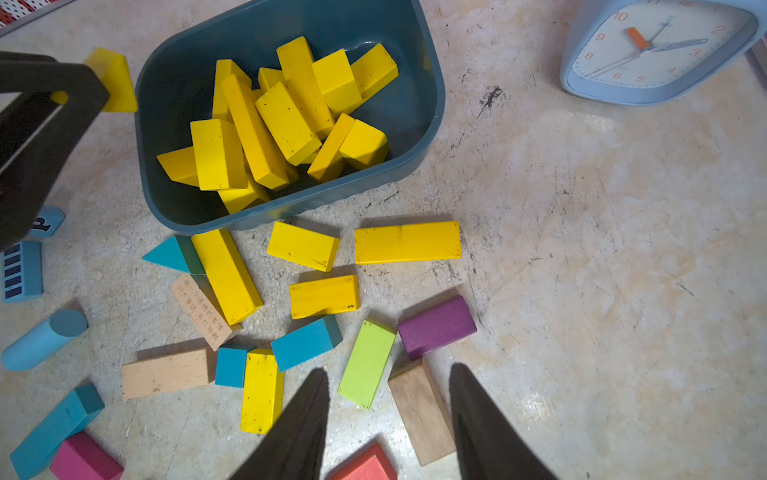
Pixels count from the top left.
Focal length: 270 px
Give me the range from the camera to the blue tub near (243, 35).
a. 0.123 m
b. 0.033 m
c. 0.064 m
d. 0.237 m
d
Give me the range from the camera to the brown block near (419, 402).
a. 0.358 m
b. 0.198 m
b
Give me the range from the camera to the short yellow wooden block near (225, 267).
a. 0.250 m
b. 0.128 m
a
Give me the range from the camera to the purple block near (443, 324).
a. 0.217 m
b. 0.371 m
a
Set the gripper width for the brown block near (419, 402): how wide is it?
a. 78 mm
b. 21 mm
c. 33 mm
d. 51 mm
c
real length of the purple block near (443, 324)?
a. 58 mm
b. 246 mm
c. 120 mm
a
